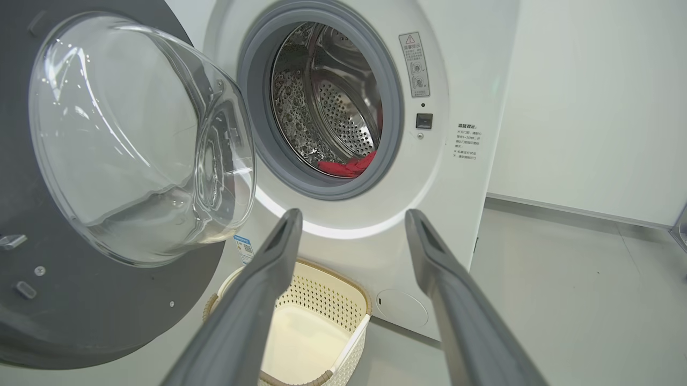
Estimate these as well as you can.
the white wall z-depth: 65.6 centimeters.
pixel (399,142) camera depth: 38.7 centimeters.
farthest of the basket and pixel (620,134): Pixel (620,134).
